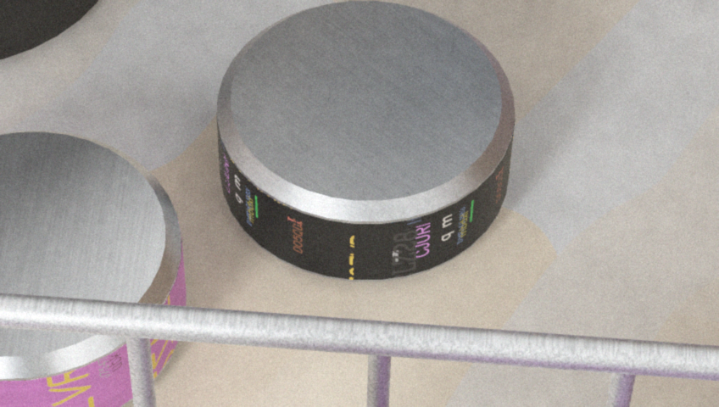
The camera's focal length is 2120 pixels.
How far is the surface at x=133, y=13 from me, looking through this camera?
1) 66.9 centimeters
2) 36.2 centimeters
1) 66.9 centimeters
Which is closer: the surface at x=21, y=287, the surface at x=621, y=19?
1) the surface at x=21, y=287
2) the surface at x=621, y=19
1) the surface at x=21, y=287
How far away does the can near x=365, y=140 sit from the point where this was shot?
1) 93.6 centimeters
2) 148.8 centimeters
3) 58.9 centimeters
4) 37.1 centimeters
3) 58.9 centimeters
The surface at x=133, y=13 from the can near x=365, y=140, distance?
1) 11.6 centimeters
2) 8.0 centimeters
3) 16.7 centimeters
1) 11.6 centimeters
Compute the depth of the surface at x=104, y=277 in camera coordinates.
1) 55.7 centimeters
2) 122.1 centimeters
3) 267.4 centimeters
1) 55.7 centimeters
